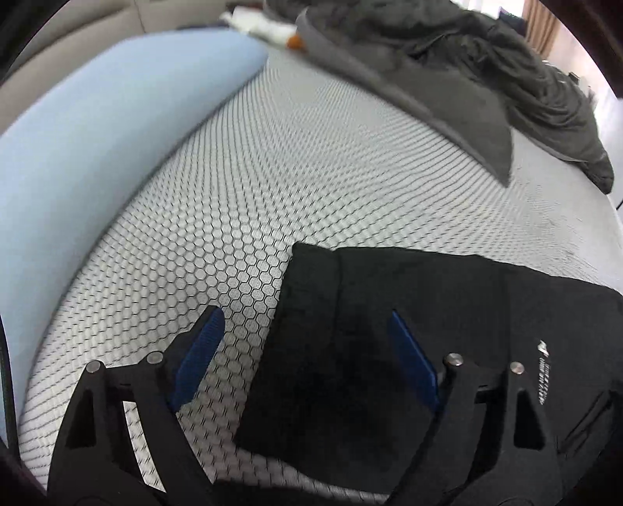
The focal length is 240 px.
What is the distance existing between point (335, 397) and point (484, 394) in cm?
8.8

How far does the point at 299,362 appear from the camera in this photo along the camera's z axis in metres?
0.13

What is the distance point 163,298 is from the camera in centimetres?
16.7

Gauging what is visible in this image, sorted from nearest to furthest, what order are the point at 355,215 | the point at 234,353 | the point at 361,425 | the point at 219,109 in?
the point at 361,425, the point at 234,353, the point at 355,215, the point at 219,109

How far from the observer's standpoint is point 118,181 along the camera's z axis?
7.36 inches

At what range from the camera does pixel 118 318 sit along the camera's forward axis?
0.15m

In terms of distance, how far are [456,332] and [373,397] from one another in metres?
0.10

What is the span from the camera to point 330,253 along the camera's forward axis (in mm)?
192

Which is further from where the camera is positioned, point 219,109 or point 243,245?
point 219,109

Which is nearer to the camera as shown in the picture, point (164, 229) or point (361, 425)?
point (361, 425)

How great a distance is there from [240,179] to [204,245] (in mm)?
87

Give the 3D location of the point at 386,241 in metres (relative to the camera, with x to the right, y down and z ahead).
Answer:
(0.074, -0.007, 0.211)

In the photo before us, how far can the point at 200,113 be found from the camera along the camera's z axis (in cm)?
27.7

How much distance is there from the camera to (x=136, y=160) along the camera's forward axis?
20.1 cm

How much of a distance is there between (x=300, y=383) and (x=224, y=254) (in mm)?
121

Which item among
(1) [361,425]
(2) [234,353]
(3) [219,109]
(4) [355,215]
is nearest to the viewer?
(1) [361,425]

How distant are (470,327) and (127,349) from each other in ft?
0.95

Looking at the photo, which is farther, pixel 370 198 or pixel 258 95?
pixel 258 95

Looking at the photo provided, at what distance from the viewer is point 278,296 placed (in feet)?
0.57

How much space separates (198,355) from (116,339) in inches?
5.37

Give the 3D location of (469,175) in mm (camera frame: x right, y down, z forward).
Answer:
(251, -114, 293)

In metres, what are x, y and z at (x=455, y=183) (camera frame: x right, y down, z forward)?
(0.207, -0.090, 0.275)

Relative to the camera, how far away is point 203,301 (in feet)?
0.56
